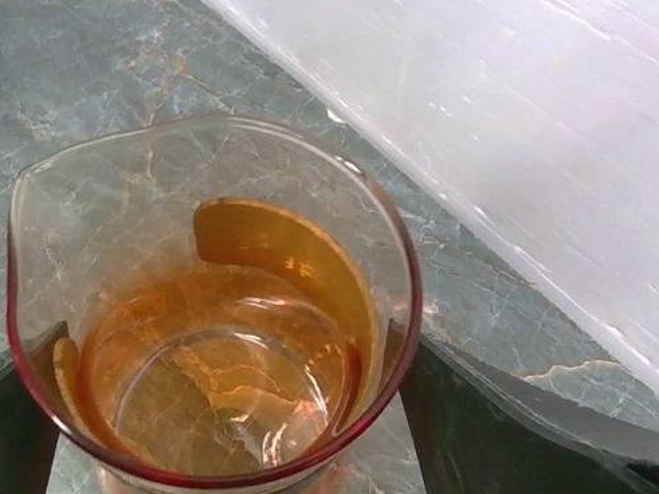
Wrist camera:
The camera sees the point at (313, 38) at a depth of 292 mm.
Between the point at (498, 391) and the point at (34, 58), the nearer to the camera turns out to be the point at (498, 391).
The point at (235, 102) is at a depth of 293 mm.
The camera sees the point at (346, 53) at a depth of 281 mm.
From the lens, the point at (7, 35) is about 295 mm away.
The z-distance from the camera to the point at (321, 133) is 291 mm.
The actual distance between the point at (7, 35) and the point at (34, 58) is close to 24 mm.
